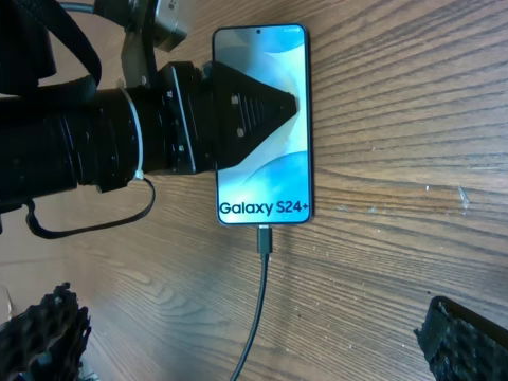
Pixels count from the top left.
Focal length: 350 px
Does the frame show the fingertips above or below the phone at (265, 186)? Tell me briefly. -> In the frame, the fingertips are below the phone at (265, 186).
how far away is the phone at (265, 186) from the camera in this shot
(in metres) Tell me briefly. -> Looks like 0.278 m.
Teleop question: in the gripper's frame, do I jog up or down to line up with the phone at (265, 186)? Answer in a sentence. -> Go down.
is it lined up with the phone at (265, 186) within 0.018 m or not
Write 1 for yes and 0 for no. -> 0
